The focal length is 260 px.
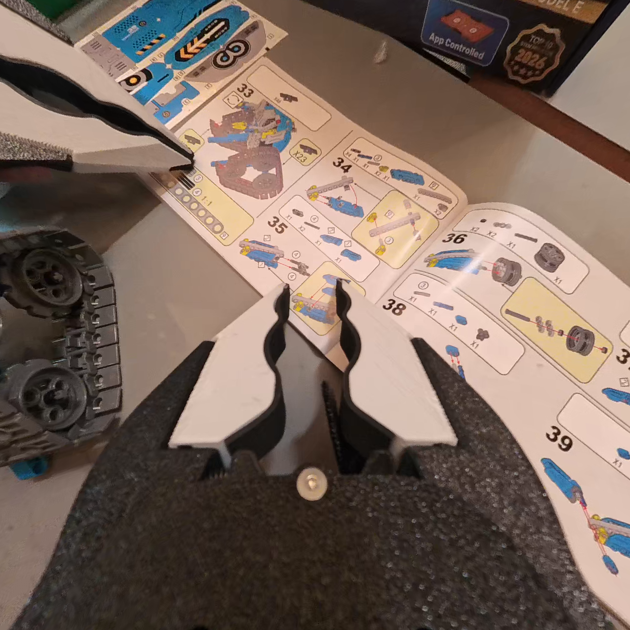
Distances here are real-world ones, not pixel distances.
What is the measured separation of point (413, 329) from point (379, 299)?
0.085ft

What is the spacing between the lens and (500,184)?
166 millimetres

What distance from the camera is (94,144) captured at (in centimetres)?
13.5

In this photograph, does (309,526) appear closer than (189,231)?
Yes

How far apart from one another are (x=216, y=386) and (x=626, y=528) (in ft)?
0.61

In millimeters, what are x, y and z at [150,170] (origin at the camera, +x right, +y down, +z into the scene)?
(-101, -89, 162)

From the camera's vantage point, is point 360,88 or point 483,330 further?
point 360,88

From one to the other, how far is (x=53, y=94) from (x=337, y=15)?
20.9cm

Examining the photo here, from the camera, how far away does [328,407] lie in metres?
0.14

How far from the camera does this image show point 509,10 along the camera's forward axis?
0.15 meters

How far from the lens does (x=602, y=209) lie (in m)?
0.16

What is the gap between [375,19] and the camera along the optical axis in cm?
19.6

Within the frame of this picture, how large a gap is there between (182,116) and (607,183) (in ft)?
0.93

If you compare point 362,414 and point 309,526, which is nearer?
point 309,526

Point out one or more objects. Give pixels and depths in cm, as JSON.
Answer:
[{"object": "booklet", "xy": [184, 37], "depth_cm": 21.3}, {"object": "grey tracked brick model", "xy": [58, 344], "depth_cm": 15.5}]

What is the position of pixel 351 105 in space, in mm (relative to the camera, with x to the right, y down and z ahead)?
(26, -148, 187)

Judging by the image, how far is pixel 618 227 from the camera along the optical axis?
0.15 metres

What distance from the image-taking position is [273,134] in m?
0.18
